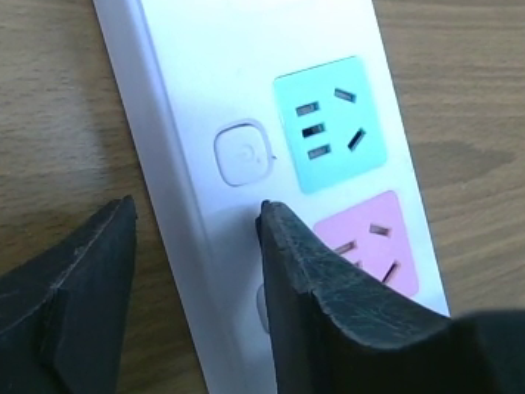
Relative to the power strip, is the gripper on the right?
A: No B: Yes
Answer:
A
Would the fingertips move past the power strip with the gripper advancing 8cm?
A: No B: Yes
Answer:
B
